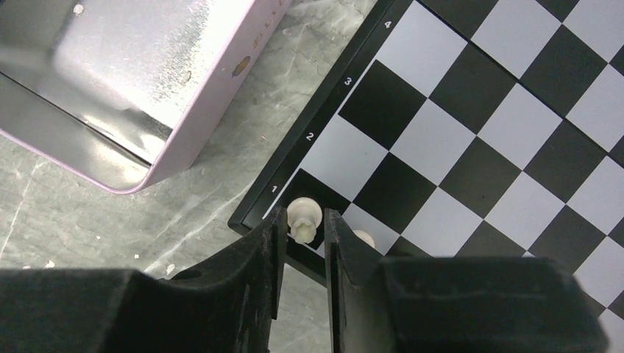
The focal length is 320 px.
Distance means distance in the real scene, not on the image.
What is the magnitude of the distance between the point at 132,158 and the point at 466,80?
17.5cm

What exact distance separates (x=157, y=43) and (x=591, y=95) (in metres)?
0.219

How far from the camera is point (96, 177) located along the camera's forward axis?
0.124 meters

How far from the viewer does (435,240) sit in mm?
169

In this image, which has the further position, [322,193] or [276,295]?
[322,193]

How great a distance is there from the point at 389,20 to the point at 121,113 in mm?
142

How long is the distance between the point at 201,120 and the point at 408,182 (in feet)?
0.338

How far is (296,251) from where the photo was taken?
0.169 m

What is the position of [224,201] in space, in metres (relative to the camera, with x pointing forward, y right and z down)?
(0.177, -0.052, 0.015)

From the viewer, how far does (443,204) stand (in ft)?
0.542

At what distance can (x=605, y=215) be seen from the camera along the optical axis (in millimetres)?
170

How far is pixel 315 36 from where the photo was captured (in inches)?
6.43

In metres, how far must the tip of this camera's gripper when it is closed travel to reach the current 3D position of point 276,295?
0.039

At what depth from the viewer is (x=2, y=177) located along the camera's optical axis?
17.0 cm

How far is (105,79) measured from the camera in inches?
6.35

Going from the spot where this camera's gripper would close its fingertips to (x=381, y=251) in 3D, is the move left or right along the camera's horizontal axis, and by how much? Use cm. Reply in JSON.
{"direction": "right", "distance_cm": 3.9}

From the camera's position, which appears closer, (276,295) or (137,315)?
(137,315)

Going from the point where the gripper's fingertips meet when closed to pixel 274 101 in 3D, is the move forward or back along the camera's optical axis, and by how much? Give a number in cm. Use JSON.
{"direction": "forward", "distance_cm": 1.9}

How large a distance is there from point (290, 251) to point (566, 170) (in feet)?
0.494

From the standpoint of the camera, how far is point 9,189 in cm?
17.1

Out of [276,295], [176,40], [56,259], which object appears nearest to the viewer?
[276,295]

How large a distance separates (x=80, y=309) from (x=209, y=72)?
0.099 m

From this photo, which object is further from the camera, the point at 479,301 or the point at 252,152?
the point at 252,152

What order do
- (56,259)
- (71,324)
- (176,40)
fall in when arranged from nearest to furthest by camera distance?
(71,324) < (176,40) < (56,259)

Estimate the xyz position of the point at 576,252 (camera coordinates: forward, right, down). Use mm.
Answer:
(173, 142, 43)

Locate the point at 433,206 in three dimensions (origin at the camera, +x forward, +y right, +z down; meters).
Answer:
(0.165, 0.060, 0.016)

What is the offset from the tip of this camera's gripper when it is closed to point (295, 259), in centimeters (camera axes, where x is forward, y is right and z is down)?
(2.0, -0.6, 2.6)
